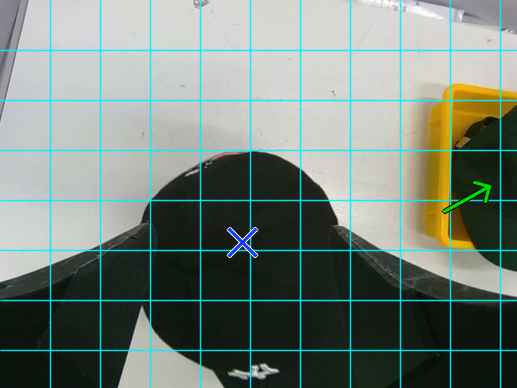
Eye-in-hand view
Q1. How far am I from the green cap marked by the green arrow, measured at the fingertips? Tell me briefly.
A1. About 43.1 cm from the green cap marked by the green arrow.

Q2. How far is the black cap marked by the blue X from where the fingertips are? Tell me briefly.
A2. About 12.2 cm straight-line.

